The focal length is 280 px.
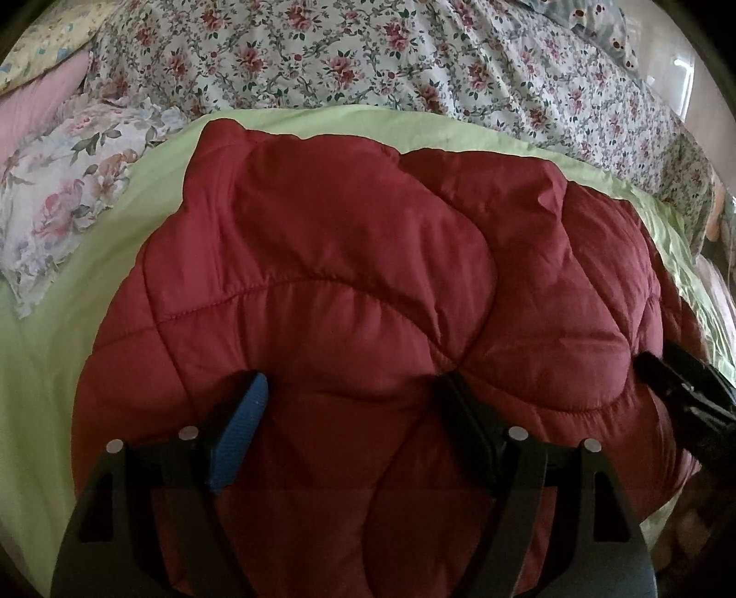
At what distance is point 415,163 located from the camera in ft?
0.59

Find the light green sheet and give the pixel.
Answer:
(55, 368)

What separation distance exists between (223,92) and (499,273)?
1.632 ft

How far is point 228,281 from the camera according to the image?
11.6 cm

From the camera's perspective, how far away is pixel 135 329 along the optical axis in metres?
0.09

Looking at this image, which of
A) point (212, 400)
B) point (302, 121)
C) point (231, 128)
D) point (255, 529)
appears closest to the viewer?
point (255, 529)

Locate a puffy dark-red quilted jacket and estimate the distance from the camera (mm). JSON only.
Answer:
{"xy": [359, 285], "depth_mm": 113}

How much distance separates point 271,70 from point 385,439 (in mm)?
492

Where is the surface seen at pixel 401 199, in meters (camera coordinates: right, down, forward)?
(0.024, -0.052, 0.138)

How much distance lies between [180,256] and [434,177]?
0.508ft

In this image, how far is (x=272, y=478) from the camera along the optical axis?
8.5 cm

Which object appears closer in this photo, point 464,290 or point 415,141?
point 464,290

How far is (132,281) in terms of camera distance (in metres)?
0.10

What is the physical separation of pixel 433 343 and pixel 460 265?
3.8 centimetres

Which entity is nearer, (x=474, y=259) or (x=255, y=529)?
(x=255, y=529)

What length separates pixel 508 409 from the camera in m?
0.09

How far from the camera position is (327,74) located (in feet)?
1.10

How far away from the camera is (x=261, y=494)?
0.08 meters

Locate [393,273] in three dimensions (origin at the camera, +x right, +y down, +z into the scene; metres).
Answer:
(0.015, -0.011, 0.111)
